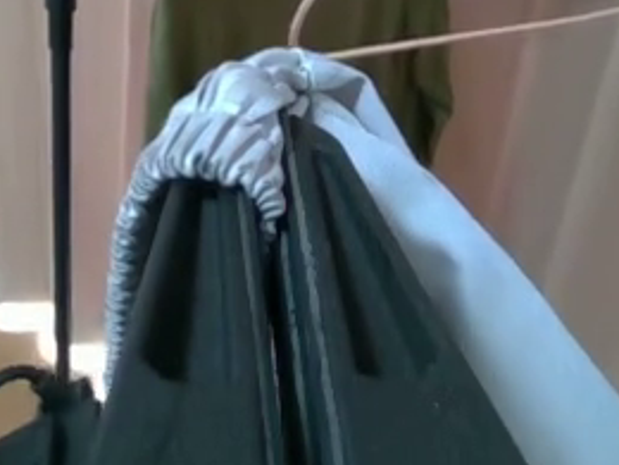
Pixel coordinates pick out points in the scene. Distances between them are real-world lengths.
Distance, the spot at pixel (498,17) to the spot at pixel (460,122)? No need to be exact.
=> 117 mm.
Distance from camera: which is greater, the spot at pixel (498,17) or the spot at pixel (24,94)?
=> The spot at pixel (24,94).
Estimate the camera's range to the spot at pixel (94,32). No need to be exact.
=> 1004 mm.
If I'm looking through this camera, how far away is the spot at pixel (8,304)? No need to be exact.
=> 1363 mm.
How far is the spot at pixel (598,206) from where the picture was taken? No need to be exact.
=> 808 mm.
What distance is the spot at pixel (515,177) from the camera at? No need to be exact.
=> 834 mm.
